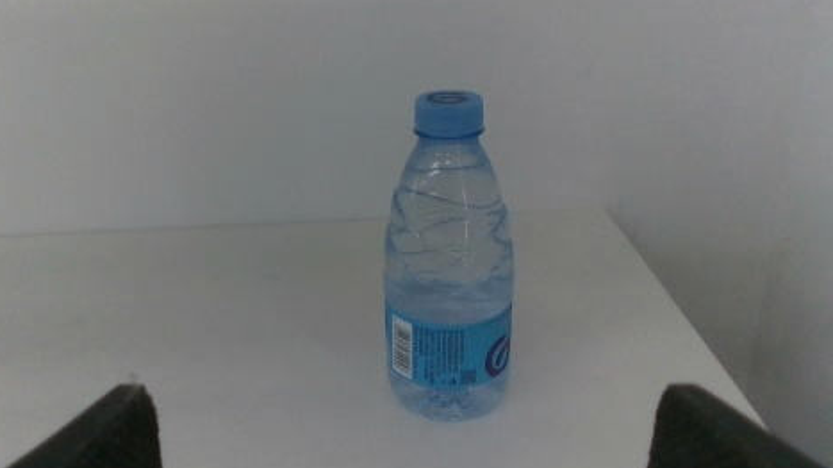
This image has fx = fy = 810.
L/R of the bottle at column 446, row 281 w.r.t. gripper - Right.
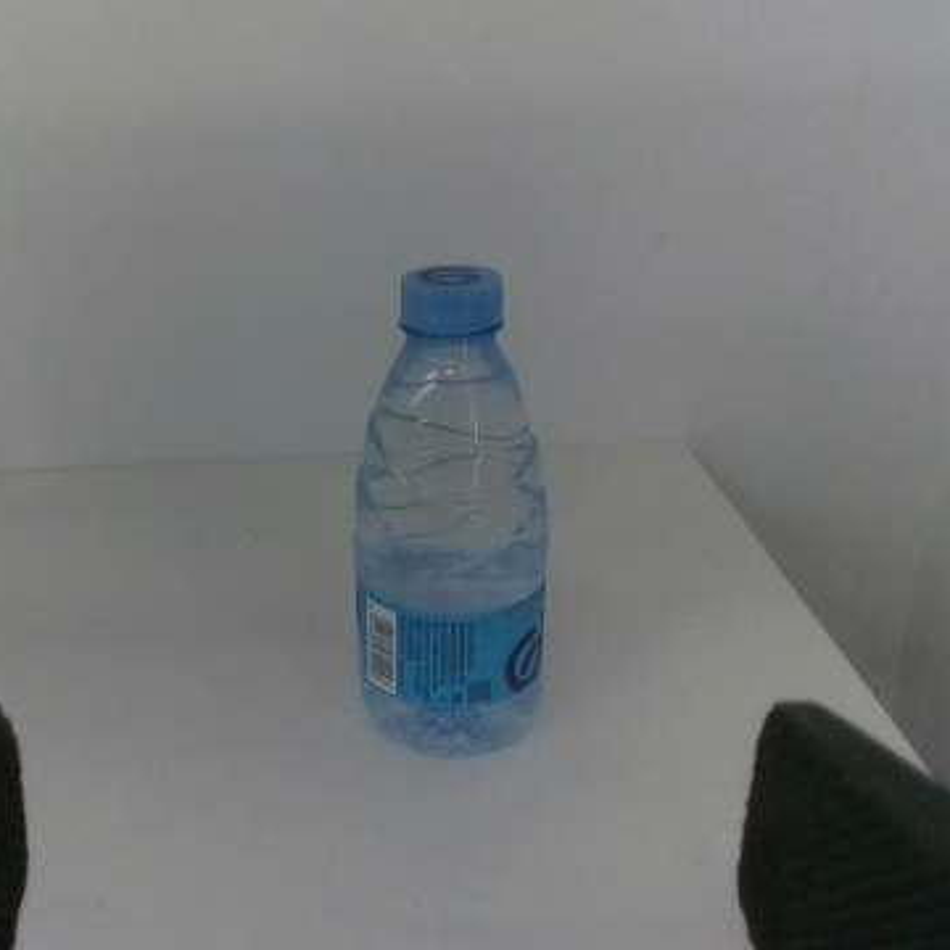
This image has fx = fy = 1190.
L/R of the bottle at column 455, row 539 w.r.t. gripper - Right.
